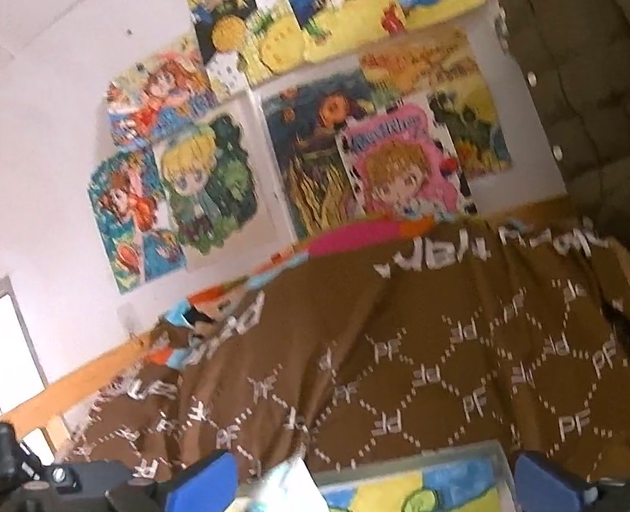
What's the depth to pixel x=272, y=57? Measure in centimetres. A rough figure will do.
113 centimetres.

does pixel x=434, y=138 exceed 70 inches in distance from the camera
Nope.

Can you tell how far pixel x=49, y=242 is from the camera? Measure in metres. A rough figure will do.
1.38 metres.

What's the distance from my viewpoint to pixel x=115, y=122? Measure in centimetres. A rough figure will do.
124 centimetres.

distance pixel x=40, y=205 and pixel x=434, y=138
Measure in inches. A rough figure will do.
48 inches.

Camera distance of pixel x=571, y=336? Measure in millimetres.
457 millimetres.

